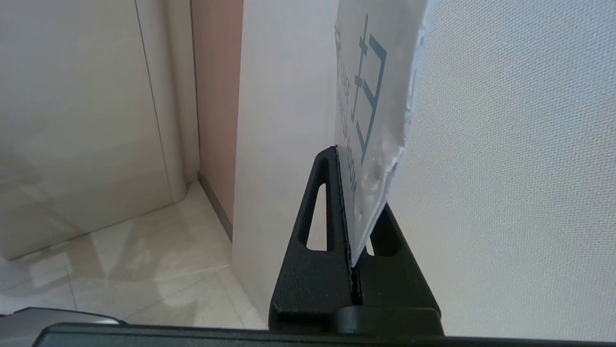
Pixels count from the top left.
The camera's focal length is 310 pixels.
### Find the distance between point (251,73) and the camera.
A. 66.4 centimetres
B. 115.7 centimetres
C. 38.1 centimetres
C

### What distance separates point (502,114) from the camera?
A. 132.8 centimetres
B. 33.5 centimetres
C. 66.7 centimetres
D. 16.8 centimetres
D

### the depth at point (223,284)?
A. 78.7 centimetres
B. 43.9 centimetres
A

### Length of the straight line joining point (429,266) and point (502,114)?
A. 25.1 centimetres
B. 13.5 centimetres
B

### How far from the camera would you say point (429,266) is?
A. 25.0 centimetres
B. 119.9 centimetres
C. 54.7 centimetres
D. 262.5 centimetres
A

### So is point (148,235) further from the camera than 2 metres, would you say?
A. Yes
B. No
B

